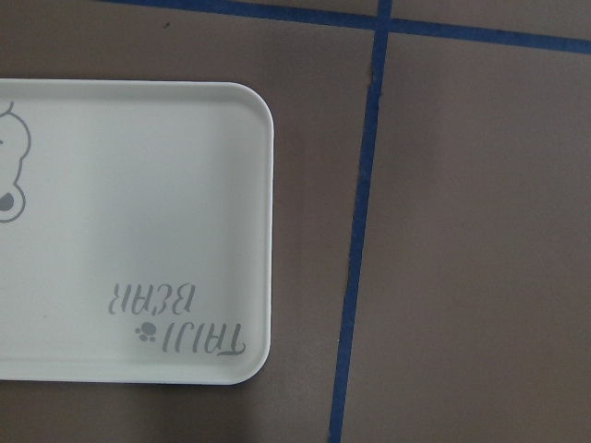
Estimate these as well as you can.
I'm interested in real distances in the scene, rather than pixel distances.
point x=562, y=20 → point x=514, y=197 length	137mm
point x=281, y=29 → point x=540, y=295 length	286mm
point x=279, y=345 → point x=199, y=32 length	245mm
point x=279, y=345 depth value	333mm
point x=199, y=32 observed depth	318mm
